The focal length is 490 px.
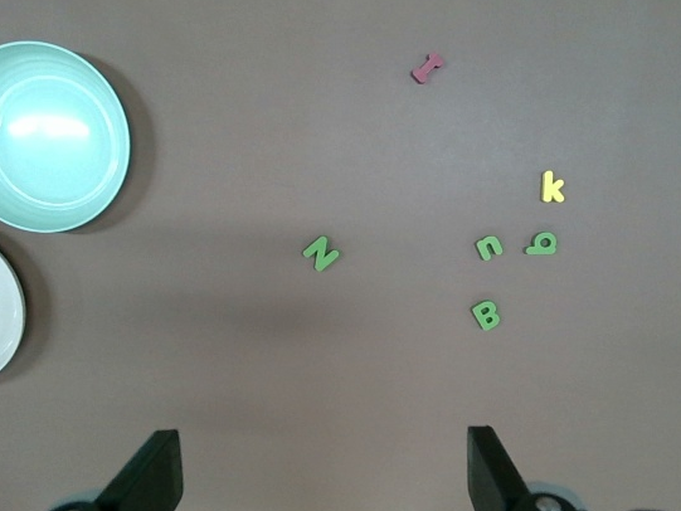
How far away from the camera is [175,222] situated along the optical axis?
0.555 meters

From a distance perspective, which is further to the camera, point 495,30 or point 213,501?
point 213,501

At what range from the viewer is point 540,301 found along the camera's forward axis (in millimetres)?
543

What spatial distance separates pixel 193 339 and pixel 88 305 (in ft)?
0.422

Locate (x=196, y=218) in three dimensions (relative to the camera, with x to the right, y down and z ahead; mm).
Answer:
(-161, -42, 553)

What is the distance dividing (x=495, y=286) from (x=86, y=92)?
0.496 m

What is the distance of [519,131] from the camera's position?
0.516m

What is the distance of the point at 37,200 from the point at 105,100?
139 mm

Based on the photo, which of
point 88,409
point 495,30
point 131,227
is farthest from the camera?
point 88,409

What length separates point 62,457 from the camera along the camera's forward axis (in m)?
0.612

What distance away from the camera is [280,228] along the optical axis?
0.549 meters

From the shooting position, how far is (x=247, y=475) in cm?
59.9

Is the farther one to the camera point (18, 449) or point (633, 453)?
point (18, 449)

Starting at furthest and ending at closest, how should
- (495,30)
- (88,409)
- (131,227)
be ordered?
(88,409) → (131,227) → (495,30)

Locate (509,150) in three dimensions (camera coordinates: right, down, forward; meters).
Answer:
(0.183, -0.114, 0.520)

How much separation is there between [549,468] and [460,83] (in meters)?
0.461

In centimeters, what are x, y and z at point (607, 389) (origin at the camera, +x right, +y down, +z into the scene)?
(31.2, 15.7, 55.3)

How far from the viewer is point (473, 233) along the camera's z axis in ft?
1.758

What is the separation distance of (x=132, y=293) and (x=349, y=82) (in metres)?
0.344

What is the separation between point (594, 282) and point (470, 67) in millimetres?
275

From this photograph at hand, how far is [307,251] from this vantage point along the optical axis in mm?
547

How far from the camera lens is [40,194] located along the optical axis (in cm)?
55.3

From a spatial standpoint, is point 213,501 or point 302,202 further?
point 213,501
